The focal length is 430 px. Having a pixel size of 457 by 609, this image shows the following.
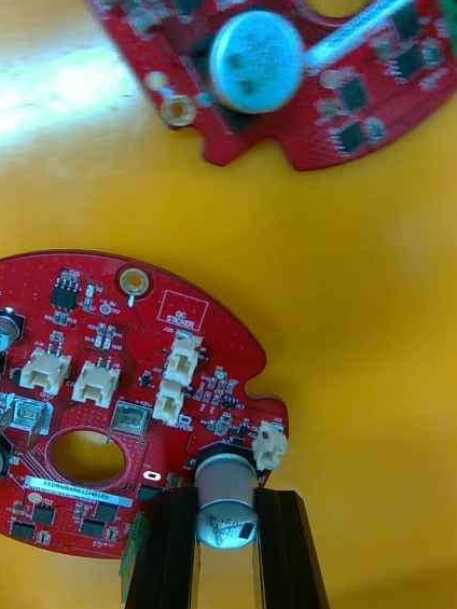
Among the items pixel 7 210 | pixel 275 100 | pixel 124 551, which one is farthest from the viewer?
pixel 124 551

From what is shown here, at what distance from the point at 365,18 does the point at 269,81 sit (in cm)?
3.2

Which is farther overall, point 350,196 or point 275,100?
point 350,196

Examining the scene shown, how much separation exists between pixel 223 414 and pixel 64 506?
0.051 meters

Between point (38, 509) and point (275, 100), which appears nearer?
point (275, 100)

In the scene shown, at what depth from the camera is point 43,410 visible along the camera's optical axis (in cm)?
10.3

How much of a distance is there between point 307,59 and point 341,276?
0.050 metres

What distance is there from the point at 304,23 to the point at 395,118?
0.029 meters

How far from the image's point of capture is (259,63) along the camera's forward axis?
0.237 feet

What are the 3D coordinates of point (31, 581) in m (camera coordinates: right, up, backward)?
(-0.061, -0.086, -0.131)

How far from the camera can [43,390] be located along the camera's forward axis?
10.1 cm

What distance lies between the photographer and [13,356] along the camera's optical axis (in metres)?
0.098

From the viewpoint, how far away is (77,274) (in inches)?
3.68

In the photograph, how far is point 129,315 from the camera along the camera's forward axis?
98mm

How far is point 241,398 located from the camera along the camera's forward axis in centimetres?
10.7

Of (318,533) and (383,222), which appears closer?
(383,222)

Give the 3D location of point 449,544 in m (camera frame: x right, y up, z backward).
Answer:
(0.074, -0.080, -0.139)

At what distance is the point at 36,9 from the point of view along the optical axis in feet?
0.280

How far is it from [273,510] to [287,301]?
5.0 centimetres

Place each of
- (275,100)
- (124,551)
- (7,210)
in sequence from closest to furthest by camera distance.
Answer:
1. (275,100)
2. (7,210)
3. (124,551)

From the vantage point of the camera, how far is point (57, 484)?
11.2cm

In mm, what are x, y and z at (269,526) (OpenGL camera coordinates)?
(9, -49, -94)

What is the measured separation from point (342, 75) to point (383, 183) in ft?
0.087
